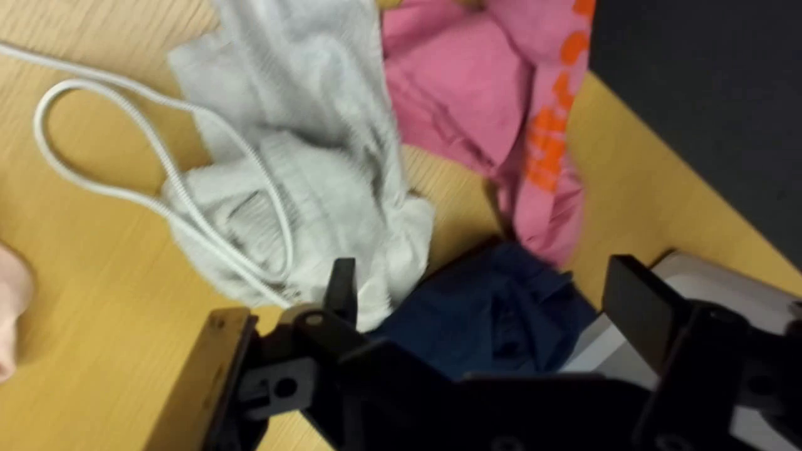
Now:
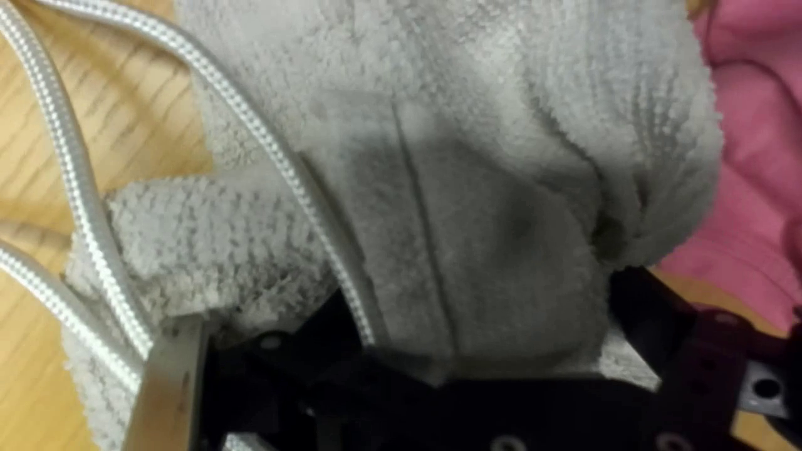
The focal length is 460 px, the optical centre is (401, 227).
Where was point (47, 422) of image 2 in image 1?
[131, 228]
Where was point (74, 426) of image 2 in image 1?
[143, 228]
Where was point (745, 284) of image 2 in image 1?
[428, 130]
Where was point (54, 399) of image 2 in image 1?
[131, 217]
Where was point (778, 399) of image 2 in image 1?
on the gripper
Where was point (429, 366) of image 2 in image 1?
on the gripper
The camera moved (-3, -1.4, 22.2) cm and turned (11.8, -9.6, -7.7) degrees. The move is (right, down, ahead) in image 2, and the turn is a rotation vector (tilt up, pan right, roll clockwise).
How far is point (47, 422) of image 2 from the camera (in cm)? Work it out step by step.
Match in image 1: (131, 228)
Lens distortion: small
Without the rotation = (131, 228) rotated by (-11.8, 9.6, 7.7) degrees = (219, 291)
Disparity in x = 219 − 47 = 172 px
Pixels from centre = 219 − 401 = -182 px
Depth = (focal length × move right − pixels from centre × move ahead) ÷ disparity = (460 × (-3) − (-182) × 22.2) ÷ 172 = (-1380 − (-4040.4)) ÷ 172 = 2660.4 ÷ 172 = 15.5 cm
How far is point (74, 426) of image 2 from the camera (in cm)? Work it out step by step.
Match in image 1: (143, 228)
Lens distortion: small
Without the rotation = (143, 228) rotated by (-11.8, 9.6, 7.7) degrees = (230, 292)
Disparity in x = 230 − 74 = 156 px
Pixels from centre = 230 − 401 = -171 px
Depth = (focal length × move right − pixels from centre × move ahead) ÷ disparity = (460 × (-3) − (-171) × 22.2) ÷ 156 = (-1380 − (-3796.2)) ÷ 156 = 2416.2 ÷ 156 = 15.5 cm
